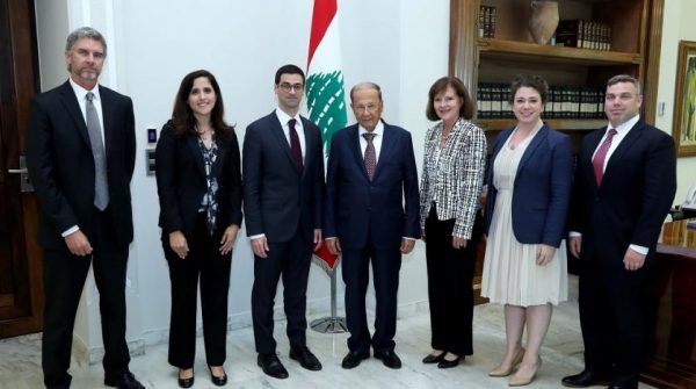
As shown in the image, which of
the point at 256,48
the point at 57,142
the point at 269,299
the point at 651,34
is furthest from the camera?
the point at 651,34

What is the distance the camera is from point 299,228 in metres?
2.83

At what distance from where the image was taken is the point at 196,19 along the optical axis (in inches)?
129

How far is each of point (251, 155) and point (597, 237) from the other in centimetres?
160

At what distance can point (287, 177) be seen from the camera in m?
2.74

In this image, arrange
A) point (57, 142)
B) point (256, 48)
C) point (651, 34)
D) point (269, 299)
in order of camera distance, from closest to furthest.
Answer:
point (57, 142) → point (269, 299) → point (256, 48) → point (651, 34)

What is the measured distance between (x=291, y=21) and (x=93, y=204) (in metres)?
1.78

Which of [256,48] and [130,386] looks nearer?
[130,386]

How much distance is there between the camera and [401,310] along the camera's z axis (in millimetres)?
3869

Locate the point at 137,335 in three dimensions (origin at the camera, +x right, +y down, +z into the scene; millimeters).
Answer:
(-1152, 768, 3176)

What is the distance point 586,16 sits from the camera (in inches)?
202

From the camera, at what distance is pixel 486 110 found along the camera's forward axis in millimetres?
4117

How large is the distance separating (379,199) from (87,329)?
66.1 inches

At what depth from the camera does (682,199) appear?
18.1ft

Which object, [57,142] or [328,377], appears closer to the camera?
[57,142]

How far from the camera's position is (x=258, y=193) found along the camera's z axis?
273cm

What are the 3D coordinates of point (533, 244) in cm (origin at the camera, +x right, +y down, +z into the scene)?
(83, 22, 260)

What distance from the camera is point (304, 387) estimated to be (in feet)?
9.14

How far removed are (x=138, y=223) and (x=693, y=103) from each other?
5.01 meters

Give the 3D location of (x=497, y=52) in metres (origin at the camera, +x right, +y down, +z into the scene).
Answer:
(1.04, -0.99, 4.05)

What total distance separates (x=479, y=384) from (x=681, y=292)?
1012mm

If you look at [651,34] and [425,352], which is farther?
[651,34]

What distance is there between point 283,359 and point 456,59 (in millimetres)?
2144
